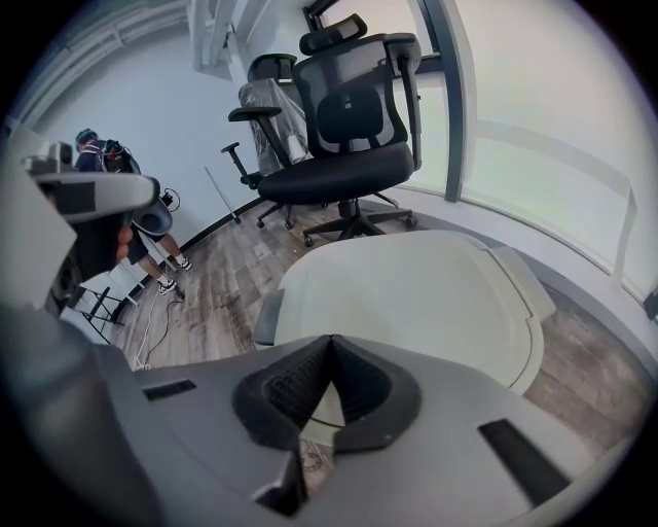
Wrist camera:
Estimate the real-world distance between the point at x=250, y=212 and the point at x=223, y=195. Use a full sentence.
The actual distance between the point at x=250, y=212 and the point at x=223, y=195 is close to 0.43 metres.
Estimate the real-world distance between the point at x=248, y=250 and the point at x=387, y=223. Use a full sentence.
The actual distance between the point at x=248, y=250 and the point at x=387, y=223 is close to 1.05 metres.
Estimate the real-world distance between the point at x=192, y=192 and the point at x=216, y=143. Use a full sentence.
The actual distance between the point at x=192, y=192 and the point at x=216, y=143 is close to 0.67 metres.
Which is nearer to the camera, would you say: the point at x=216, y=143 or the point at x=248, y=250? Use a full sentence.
Of the point at x=216, y=143 and the point at x=248, y=250, the shallower in depth is the point at x=248, y=250.
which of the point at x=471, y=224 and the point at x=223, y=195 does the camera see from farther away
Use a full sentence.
From the camera's viewpoint, the farther of the point at x=471, y=224 and the point at x=223, y=195 is the point at x=223, y=195.
